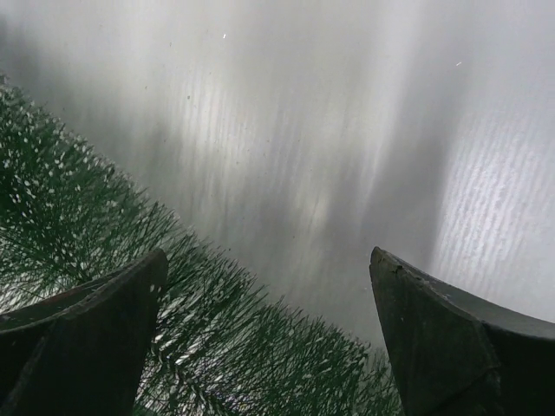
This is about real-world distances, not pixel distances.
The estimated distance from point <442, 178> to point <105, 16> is 19.5 centimetres.
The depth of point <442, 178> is 15.1 centimetres.
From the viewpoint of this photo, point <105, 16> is 18.5 centimetres away.
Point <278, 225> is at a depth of 18.2 centimetres.
